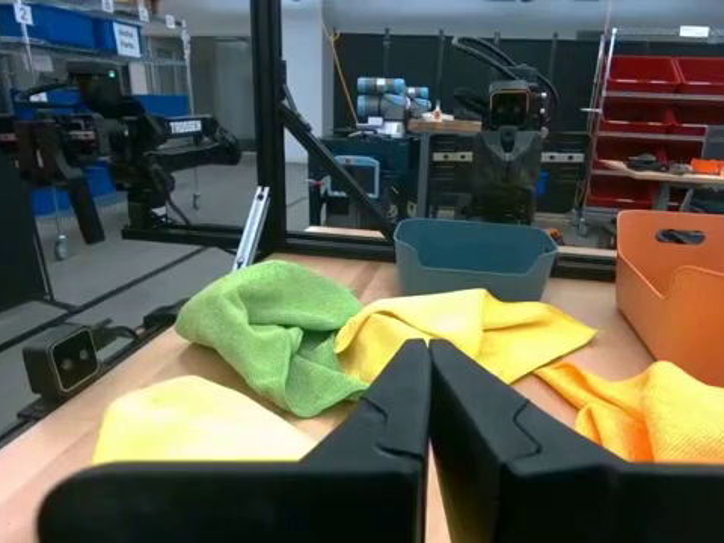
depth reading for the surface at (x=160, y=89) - 156.2 inches.
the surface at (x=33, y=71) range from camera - 120.7 inches.
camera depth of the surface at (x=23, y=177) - 26.9 inches.
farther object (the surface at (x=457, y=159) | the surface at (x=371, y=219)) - The surface at (x=371, y=219).
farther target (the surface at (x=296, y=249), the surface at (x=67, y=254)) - The surface at (x=67, y=254).
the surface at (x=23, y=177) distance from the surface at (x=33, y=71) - 119.7 inches.
